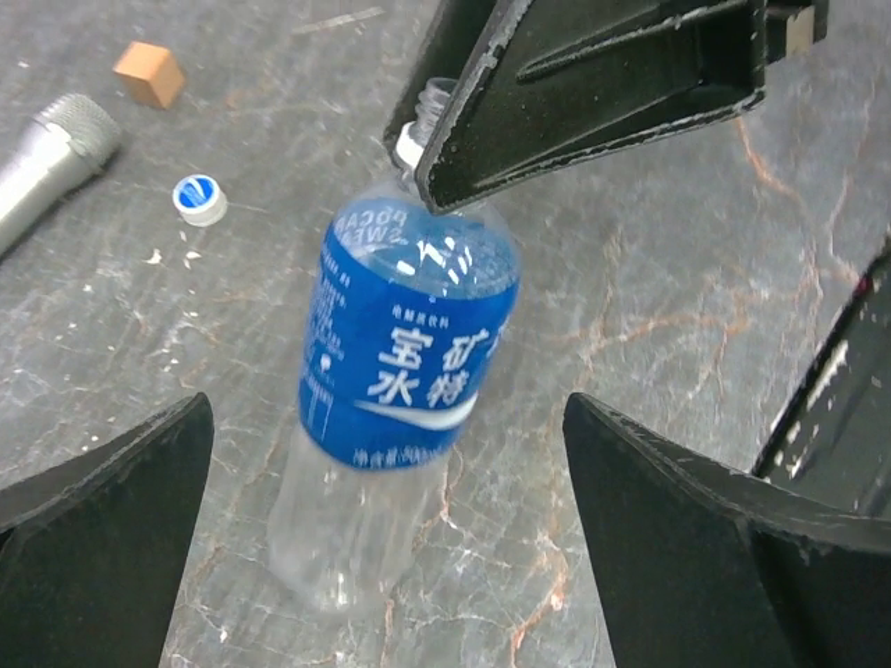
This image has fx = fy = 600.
Operator: In this photo, which edge of the white cap at pixel [201, 201] faces toward the bottle at pixel [418, 274]: left or right?
Robot: right
Operator: Turning the photo 90 degrees so its right edge becomes the bottom, would the white cap at pixel [201, 201] be above or below the gripper?
Robot: above
